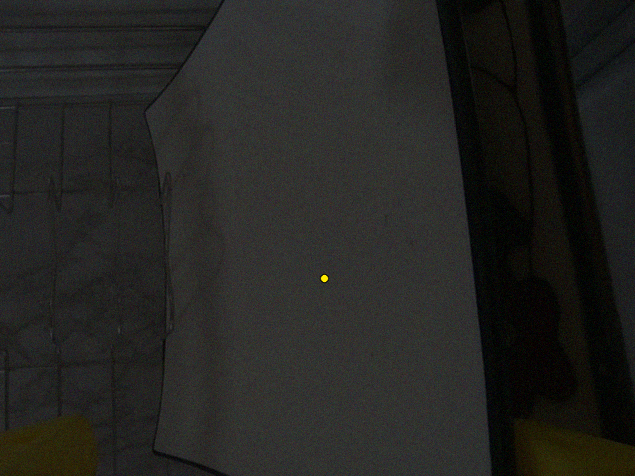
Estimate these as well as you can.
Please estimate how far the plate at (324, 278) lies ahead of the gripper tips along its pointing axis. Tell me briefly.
5.4 centimeters.
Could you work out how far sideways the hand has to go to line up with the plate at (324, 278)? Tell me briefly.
Just about 0.9 centimeters to the right.
